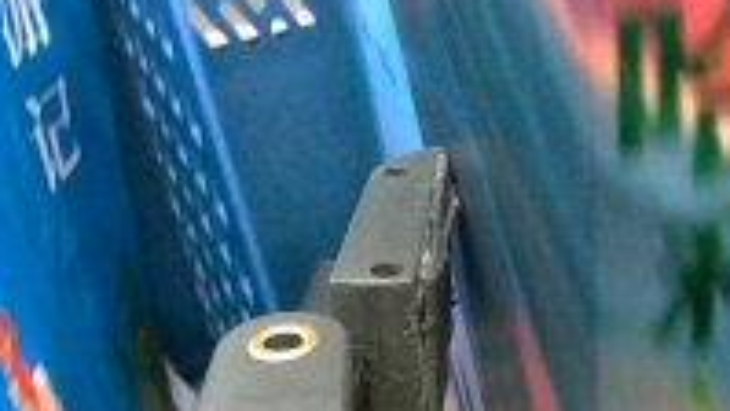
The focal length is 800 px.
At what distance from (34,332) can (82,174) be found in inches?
2.94

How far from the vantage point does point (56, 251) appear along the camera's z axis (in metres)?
0.20

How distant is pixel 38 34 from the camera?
0.20 m

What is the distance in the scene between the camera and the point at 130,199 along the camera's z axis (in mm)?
270

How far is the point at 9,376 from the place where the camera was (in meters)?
0.14

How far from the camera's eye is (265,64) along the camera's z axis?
29.1cm

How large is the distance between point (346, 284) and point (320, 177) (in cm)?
23.8

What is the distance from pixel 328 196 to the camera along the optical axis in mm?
322

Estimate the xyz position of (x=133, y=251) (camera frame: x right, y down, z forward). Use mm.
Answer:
(-72, 15, 273)

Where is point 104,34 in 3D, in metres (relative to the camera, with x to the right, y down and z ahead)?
(-0.071, -0.047, 0.241)

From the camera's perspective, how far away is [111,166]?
0.25 m

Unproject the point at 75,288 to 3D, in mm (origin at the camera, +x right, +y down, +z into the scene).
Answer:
(-68, 20, 205)

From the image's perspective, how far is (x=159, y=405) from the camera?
26.5 cm

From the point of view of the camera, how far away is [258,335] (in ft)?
0.26
